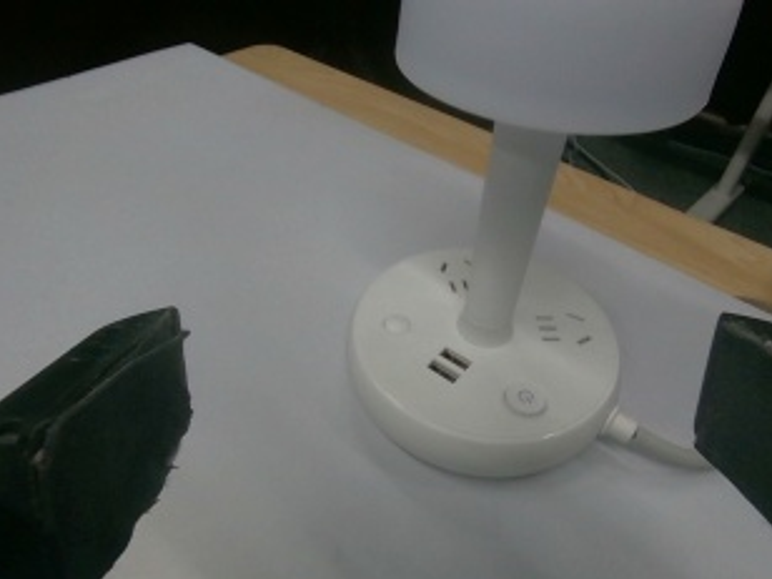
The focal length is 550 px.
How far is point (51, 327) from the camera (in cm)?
26.6
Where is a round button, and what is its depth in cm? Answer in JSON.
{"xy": [525, 399], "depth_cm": 20.7}
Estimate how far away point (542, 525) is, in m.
0.204
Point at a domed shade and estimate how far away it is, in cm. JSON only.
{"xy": [557, 66], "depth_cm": 12.1}
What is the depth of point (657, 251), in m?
0.365
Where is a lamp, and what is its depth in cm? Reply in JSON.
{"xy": [485, 344], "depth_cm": 22.6}
